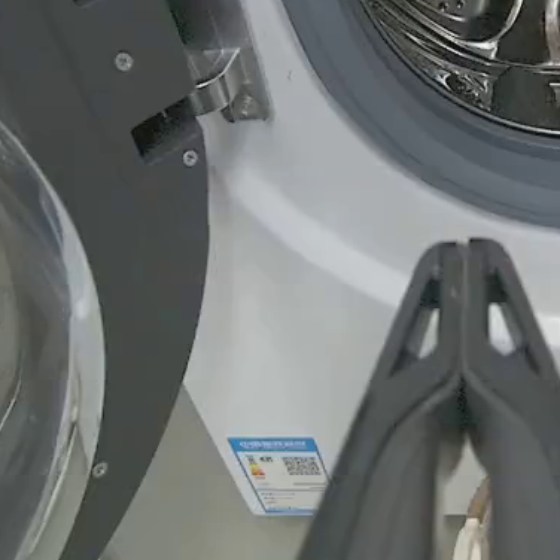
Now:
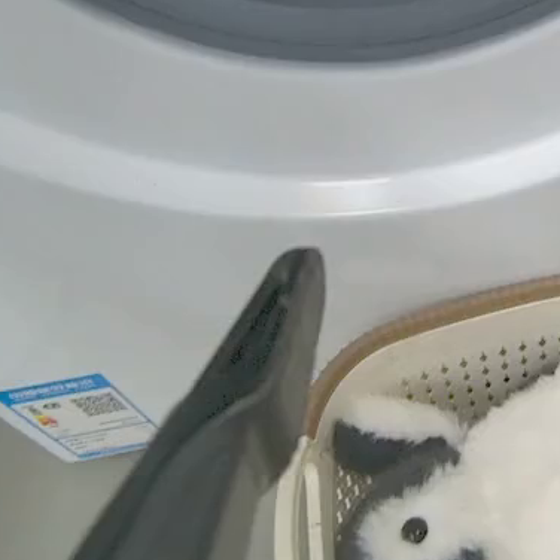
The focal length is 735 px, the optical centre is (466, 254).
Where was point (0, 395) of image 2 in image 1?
[233, 441]
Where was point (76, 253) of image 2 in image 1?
[337, 339]
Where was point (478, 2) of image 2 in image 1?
out of view
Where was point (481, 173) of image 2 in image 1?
out of view
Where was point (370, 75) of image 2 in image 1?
out of view
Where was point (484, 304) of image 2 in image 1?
out of view
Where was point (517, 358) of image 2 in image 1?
out of view
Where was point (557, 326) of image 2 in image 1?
out of view
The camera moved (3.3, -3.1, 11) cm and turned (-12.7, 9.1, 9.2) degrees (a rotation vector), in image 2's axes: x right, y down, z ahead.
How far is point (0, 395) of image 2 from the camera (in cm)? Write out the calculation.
In image 1: (233, 441)
Lens distortion: too large to triangulate
Estimated depth ≈ 44.7 cm
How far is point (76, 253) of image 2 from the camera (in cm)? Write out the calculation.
In image 1: (337, 339)
Lens distortion: small
With the camera's turn undone = (337, 339) rotated by (12.7, -9.1, -9.2) degrees = (216, 206)
Parallax in x = 216 − 76 = 140 px
Pixels from centre = 216 − 466 = -250 px
Depth = (focal length × move right − pixels from centre × move ahead) / parallax = (735 × 3.3 − (-250) × 11) / 140 = (2425.5 − (-2750)) / 140 = 5175.5 / 140 = 37.0 cm
